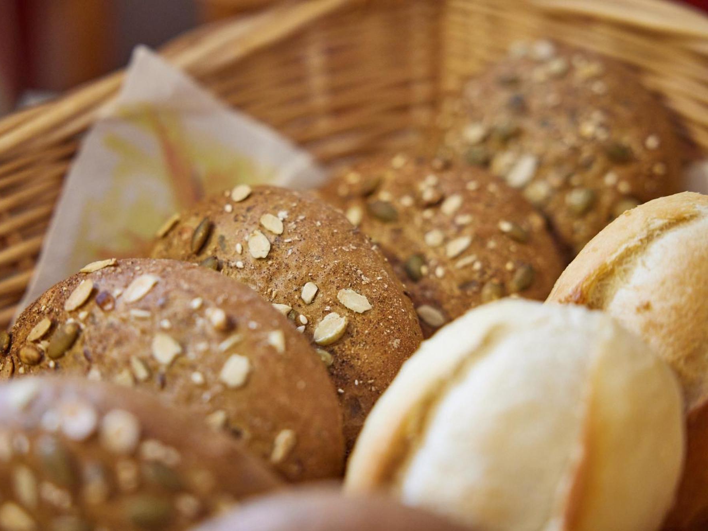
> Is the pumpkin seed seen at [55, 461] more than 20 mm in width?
No
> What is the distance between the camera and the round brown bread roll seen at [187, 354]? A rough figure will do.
268 mm
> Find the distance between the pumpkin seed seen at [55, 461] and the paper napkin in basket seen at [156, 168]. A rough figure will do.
189 mm
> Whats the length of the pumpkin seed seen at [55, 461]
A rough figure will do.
13 mm
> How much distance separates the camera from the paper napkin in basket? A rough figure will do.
407 mm
